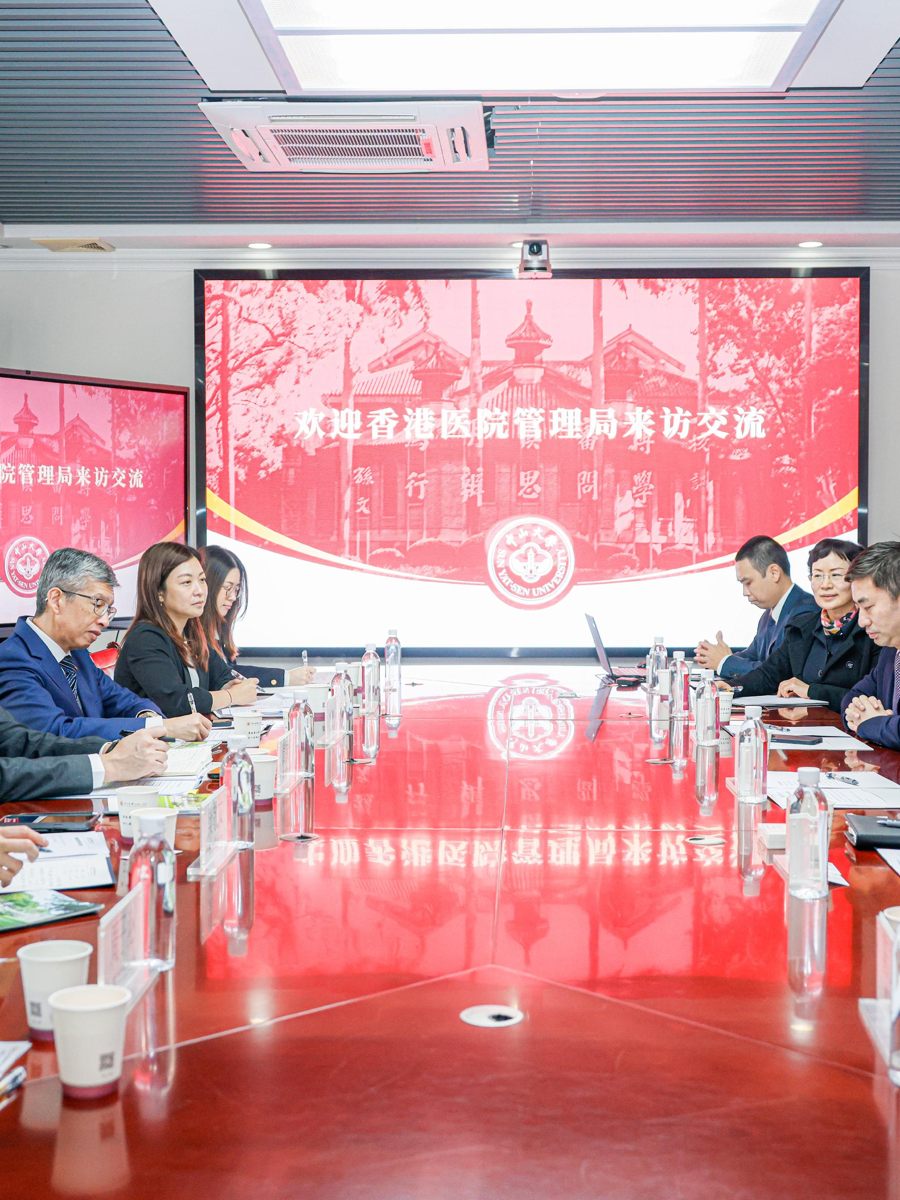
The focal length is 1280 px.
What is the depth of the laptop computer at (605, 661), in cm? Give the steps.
Opposite edges: (586, 621), (646, 678)
Actual span ≈ 36.5 cm
Span in the image = √((646 − 586)² + (678 − 621)²) = 83 px
Distance from the camera = focal length × actual span / span in the image = 1280 × 36.5 / 83 = 562.9 cm
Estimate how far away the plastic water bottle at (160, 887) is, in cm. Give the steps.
Opposite edges: (159, 808), (159, 969)
Actual span ≈ 20.6 cm
Span in the image = 969 − 808 = 161 px
Distance from the camera = focal length × actual span / span in the image = 1280 × 20.6 / 161 = 163.8 cm
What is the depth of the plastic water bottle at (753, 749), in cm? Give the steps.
Opposite edges: (751, 705), (751, 804)
Actual span ≈ 20.0 cm
Span in the image = 804 − 705 = 99 px
Distance from the camera = focal length × actual span / span in the image = 1280 × 20.0 / 99 = 258.6 cm
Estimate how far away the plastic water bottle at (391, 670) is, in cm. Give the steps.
Opposite edges: (392, 629), (391, 722)
Actual span ≈ 33.6 cm
Span in the image = √((392 − 391)² + (722 − 629)²) = 93 px
Distance from the camera = focal length × actual span / span in the image = 1280 × 33.6 / 93 = 462.5 cm
